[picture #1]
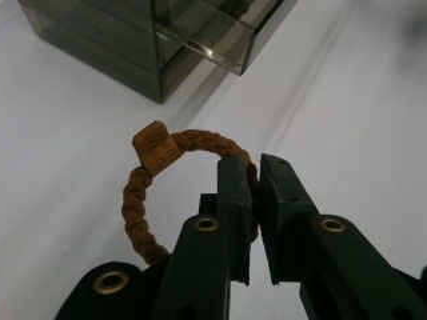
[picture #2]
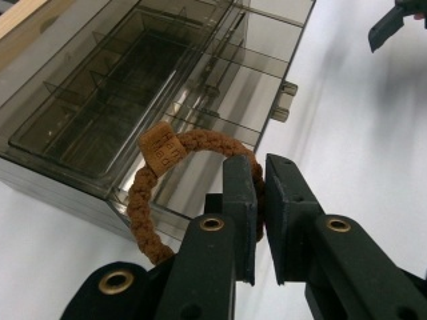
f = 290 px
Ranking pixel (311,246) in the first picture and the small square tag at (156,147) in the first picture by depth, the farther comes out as the small square tag at (156,147) in the first picture.
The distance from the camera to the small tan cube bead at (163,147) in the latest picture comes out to 9cm.
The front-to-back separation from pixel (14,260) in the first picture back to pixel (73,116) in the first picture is 5cm.
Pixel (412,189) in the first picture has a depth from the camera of 23cm.
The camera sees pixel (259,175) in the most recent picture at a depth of 10cm.
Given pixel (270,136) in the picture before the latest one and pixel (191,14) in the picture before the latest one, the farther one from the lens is pixel (270,136) in the picture before the latest one.
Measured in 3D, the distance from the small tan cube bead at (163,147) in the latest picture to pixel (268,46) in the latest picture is 23cm.
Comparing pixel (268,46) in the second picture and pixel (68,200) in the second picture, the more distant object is pixel (268,46) in the second picture.
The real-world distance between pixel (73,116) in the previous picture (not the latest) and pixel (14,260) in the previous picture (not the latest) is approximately 11cm.
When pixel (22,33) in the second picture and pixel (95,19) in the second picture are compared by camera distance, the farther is pixel (95,19) in the second picture.
